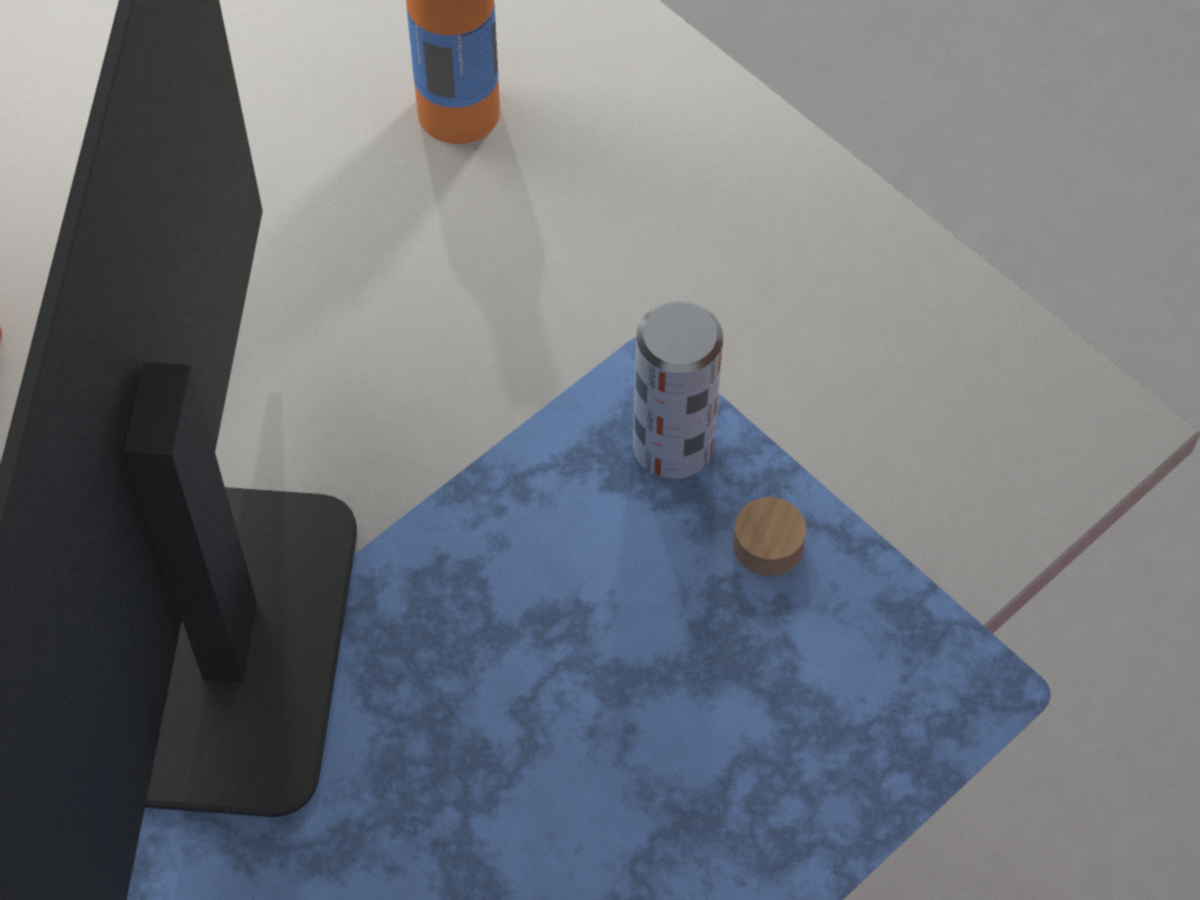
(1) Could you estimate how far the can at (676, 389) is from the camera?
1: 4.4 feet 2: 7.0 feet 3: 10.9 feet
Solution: 1
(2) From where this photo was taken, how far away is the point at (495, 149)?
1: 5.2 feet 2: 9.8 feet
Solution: 1
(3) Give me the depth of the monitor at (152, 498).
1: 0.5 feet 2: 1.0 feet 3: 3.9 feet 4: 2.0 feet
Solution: 3
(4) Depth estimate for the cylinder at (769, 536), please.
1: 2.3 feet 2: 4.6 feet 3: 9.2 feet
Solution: 2
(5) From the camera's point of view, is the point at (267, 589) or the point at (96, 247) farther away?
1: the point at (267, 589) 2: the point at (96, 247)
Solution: 1
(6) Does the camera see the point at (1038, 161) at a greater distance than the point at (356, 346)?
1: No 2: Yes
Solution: 2
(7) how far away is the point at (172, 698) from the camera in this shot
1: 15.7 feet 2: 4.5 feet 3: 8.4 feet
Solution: 2
